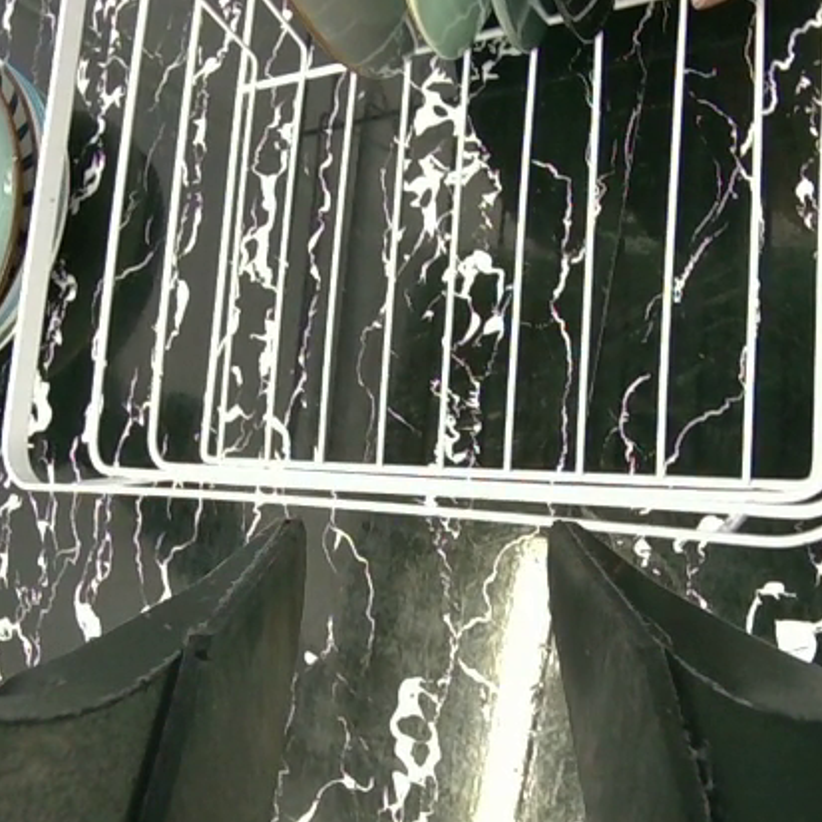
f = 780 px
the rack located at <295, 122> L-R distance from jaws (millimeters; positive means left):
70
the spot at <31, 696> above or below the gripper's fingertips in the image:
below
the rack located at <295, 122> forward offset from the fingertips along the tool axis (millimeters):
309
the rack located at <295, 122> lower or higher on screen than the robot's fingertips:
higher
